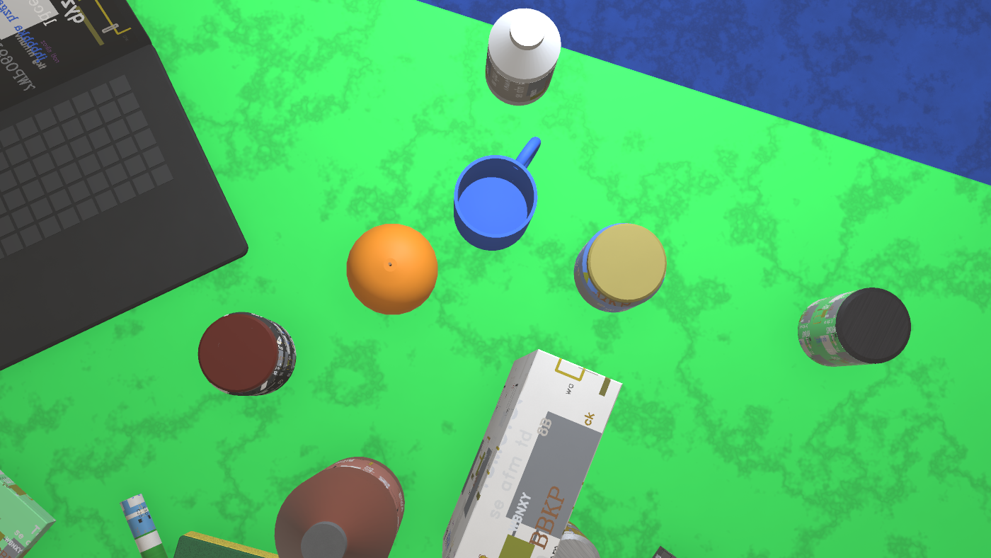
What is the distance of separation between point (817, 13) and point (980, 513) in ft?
3.82

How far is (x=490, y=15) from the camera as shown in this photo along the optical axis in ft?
6.76

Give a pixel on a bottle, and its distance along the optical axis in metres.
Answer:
[522,56], 1.047 metres

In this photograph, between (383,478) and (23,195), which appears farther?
(23,195)

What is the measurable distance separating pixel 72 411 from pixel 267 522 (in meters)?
0.21

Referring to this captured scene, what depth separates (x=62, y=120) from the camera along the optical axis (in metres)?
1.13

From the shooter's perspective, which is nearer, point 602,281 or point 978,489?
point 602,281

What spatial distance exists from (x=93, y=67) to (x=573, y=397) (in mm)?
602

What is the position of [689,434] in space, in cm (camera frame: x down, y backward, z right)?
(14.7, -114.2, 18.4)

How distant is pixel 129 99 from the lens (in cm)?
113.9

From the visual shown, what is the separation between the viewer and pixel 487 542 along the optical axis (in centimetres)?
82.1

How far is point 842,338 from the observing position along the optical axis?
1035mm

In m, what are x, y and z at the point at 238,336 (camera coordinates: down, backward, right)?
(0.049, -1.020, -0.218)

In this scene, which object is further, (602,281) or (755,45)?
(755,45)

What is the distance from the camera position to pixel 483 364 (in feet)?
3.74

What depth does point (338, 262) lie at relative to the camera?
1145 mm

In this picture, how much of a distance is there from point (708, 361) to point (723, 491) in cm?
12.3

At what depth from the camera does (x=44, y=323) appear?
1117 millimetres
